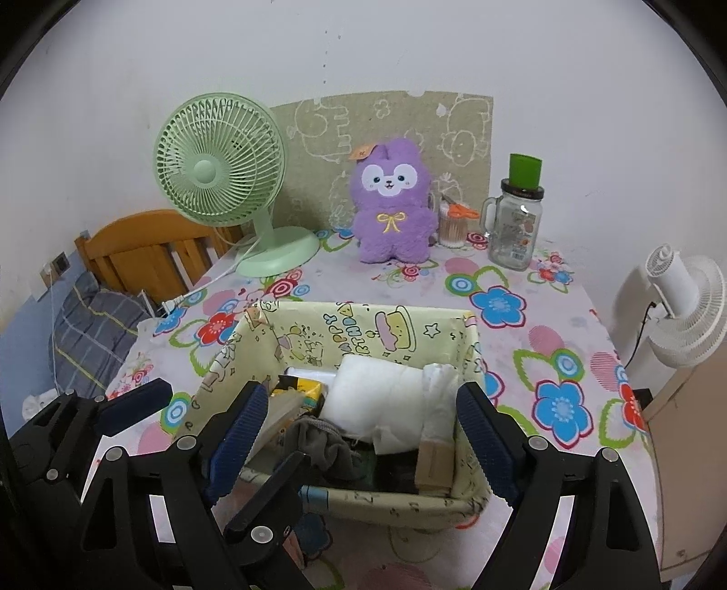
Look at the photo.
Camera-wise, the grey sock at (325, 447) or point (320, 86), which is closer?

grey sock at (325, 447)

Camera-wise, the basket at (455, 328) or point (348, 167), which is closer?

basket at (455, 328)

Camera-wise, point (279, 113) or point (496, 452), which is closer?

point (496, 452)

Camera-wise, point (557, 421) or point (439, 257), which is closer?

point (557, 421)

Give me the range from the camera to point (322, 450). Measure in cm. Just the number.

15.3

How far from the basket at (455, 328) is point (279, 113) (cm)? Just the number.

50.8

